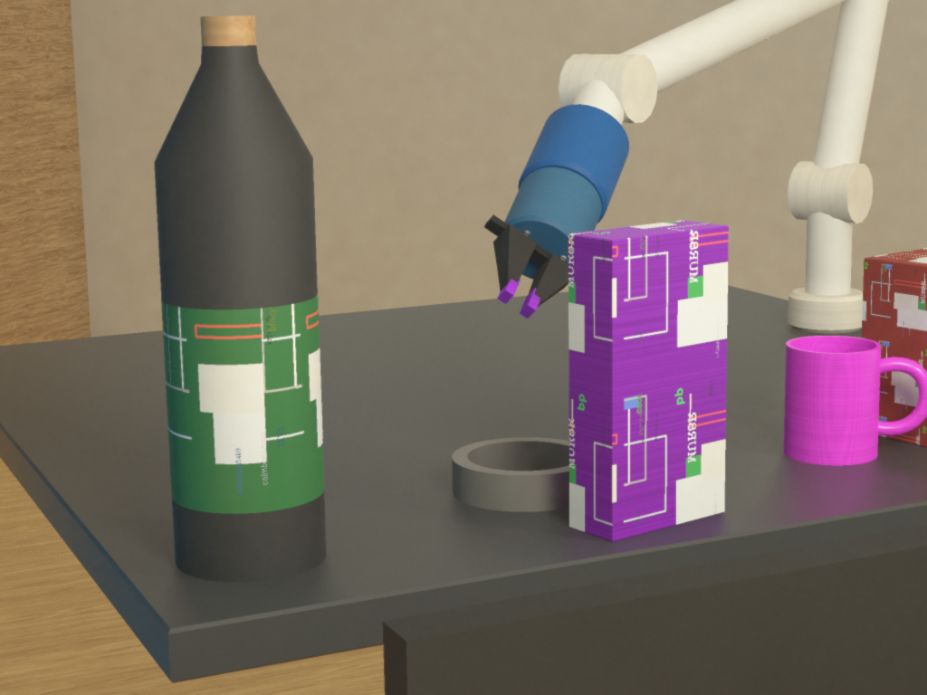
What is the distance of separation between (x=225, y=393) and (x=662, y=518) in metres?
0.282

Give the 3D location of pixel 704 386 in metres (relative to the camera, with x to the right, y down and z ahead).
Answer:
(0.147, 0.024, 1.032)

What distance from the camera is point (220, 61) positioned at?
0.917 meters

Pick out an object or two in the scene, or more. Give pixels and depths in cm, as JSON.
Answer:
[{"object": "box", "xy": [646, 376], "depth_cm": 100.1}, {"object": "bottle", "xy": [240, 322], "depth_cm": 91.7}]

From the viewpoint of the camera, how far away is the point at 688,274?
1009 mm

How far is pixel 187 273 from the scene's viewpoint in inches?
36.12

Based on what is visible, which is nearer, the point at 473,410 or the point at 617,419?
the point at 617,419

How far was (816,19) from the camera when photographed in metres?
4.474

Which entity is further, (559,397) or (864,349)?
(559,397)

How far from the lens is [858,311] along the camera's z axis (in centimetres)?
162.7

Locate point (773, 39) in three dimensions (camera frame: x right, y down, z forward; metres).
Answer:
(0.830, -0.825, 4.520)

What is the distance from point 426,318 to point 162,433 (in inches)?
20.01

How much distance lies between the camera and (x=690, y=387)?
1024 millimetres

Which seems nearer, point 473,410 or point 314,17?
point 473,410

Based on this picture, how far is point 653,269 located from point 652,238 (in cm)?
1.8

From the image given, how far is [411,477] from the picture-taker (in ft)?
3.778

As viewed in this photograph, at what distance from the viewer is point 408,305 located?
501.9cm

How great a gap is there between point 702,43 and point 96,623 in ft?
6.376
